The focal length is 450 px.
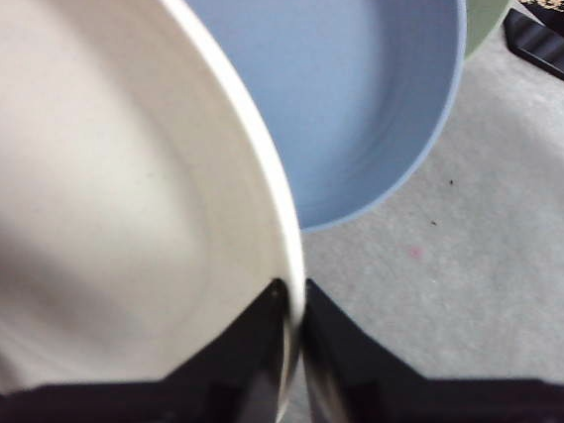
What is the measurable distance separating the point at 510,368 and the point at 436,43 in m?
0.258

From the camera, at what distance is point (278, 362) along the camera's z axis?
10.5cm

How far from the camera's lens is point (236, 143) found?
0.119 metres

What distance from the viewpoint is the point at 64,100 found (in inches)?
5.44

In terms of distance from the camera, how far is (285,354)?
0.116 m

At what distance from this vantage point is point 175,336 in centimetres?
16.8

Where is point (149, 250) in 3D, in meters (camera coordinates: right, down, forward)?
(-0.045, 0.013, 0.155)

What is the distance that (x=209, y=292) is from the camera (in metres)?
0.156

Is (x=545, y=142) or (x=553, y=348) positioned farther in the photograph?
(x=545, y=142)

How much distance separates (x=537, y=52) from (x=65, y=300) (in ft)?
1.929

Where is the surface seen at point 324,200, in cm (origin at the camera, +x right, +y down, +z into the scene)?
(2.2, -0.6, 23.4)

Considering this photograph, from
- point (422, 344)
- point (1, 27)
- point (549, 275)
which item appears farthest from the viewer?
point (549, 275)

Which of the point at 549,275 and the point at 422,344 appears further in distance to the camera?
the point at 549,275

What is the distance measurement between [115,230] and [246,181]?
0.058 meters

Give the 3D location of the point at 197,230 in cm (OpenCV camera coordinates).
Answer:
(-2.7, 0.6, 14.7)

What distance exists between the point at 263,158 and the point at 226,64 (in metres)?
0.024

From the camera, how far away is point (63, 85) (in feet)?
0.446

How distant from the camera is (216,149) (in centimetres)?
12.6

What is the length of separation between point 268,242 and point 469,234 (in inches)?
11.63

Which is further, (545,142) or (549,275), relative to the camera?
(545,142)

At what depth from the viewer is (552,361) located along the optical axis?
0.352 meters

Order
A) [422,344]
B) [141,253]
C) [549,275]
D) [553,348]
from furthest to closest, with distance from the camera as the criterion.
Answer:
1. [549,275]
2. [553,348]
3. [422,344]
4. [141,253]
